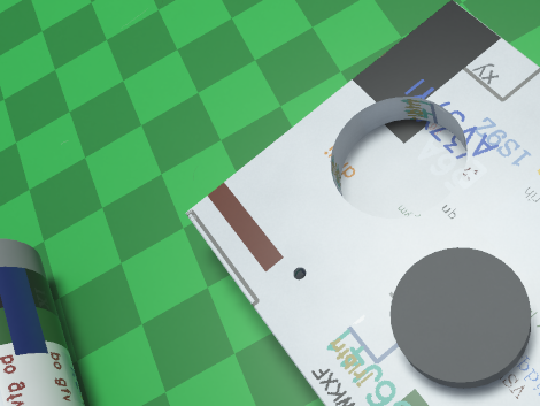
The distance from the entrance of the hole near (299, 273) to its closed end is 0.8 centimetres.
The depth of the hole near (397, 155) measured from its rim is 1.8 centimetres.
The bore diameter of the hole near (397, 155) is 5.5 centimetres.
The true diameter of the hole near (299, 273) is 0.5 centimetres.
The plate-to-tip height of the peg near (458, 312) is 1.0 centimetres.
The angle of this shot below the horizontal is 58°.
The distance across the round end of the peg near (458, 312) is 4.7 centimetres.
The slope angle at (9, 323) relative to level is 46°.
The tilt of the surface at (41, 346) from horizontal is 69°.
